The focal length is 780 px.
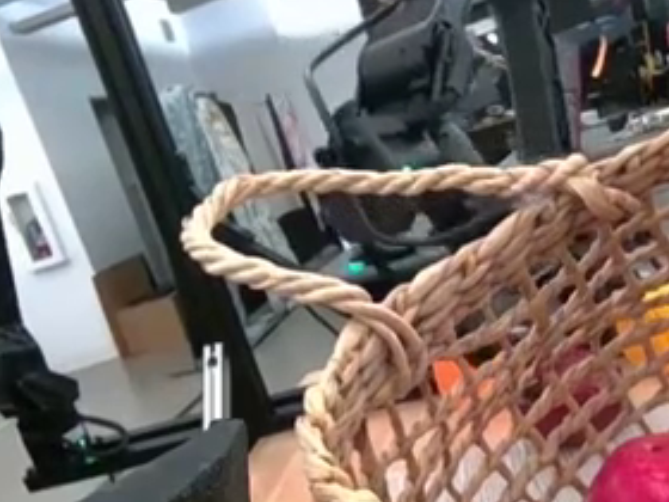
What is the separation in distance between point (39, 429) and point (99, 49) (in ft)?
1.375

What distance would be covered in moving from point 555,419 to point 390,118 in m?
0.268

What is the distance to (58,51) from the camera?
5657 millimetres

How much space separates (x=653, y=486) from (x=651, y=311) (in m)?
0.085

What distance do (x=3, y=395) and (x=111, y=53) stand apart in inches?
15.00

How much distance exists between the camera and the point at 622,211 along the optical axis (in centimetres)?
31.6

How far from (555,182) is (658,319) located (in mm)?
89

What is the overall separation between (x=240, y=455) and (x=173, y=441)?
822 mm

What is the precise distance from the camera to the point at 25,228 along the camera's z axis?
221.93 inches

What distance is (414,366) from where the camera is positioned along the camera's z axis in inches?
11.08

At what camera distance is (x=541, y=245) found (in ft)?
1.052

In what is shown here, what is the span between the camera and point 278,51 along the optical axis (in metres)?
5.491

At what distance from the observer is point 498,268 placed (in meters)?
0.316

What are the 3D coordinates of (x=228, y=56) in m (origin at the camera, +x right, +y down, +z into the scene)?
(-0.684, -1.287, 5.484)

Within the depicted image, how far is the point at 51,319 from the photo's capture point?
564.8cm

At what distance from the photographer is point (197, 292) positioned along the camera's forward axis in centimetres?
81.9

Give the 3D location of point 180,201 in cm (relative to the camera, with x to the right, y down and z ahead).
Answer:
(-14.4, -4.5, 78.3)

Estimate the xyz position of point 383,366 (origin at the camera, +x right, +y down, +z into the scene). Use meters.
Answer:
(0.018, 0.041, 0.271)
